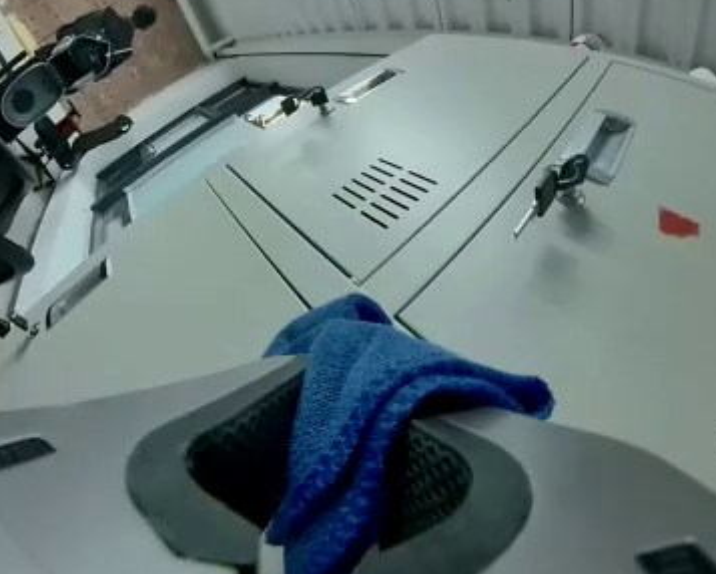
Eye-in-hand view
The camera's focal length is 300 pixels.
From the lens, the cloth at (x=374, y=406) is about 0.09 meters away.
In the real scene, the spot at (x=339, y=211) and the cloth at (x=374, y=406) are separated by 0.17 meters, point to point.
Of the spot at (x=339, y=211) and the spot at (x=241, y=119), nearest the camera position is the spot at (x=339, y=211).
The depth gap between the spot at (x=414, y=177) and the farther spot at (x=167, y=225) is 0.06 meters.
